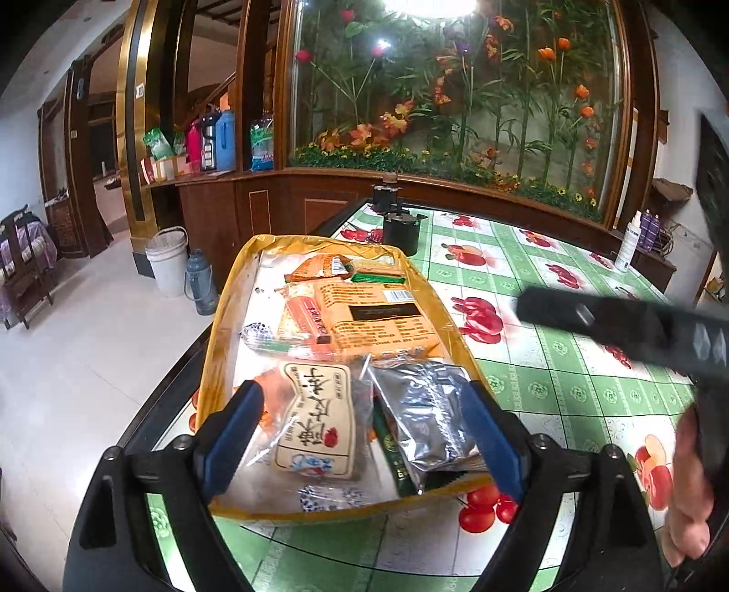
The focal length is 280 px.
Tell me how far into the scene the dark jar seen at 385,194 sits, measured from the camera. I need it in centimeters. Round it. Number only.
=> 60
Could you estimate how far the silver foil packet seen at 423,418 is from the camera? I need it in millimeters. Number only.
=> 155
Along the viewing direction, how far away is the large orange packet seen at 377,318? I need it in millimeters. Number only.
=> 210
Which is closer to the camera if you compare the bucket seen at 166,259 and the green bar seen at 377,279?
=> green bar
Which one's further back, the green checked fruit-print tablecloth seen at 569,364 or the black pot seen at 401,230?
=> black pot
